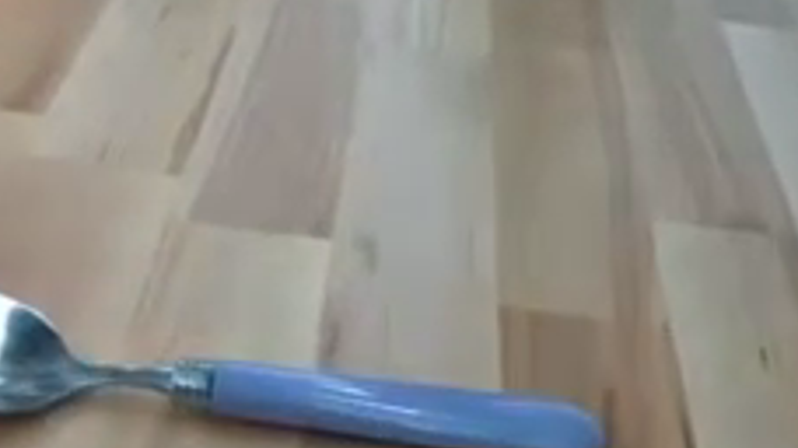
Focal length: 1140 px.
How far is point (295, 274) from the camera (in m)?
0.288
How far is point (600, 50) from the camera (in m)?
0.402
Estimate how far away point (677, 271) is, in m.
0.304
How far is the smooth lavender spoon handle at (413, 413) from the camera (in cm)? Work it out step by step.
Real span ~ 8.6 cm
Endpoints: (208, 388), (604, 438)
Span in pixels = sqrt((604 - 208)**2 + (438 - 388)**2) = 399 px
Depth = focal length * real span / span in pixels = 1140 * 8.6 / 399 = 24.6 cm
